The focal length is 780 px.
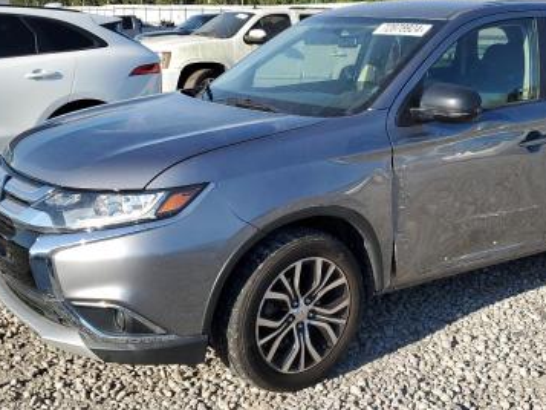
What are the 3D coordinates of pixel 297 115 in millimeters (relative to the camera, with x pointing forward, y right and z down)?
(3776, 121, -436)

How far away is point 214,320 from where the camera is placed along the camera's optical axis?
11.3 feet

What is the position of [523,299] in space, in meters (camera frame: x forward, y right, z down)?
(4.71, 1.56, 0.59)

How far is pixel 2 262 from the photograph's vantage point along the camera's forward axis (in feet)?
12.0

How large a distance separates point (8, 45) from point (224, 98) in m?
3.20

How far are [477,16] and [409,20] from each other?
380mm

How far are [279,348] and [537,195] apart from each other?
5.87 ft

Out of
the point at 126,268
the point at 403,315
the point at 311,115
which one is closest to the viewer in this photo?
the point at 126,268

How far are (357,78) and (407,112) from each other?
1.26 feet

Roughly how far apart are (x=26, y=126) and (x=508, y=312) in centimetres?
431

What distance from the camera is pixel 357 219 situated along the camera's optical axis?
142 inches

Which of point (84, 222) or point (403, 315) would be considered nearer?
point (84, 222)

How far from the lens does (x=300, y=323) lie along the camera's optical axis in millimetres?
3564

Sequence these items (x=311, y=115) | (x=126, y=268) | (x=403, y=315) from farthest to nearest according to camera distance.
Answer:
(x=403, y=315), (x=311, y=115), (x=126, y=268)

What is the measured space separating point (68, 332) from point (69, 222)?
0.47 meters

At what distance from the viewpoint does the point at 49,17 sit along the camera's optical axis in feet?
23.1

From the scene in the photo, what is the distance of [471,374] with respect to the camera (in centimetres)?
378

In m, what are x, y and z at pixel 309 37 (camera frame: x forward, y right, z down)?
(4.73, 0.23, -1.03)

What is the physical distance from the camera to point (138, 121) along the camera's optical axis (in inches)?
154

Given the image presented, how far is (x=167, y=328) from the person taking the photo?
10.7ft

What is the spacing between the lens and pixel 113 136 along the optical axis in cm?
367

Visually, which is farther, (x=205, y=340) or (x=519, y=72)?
(x=519, y=72)

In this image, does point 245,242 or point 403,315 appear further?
point 403,315
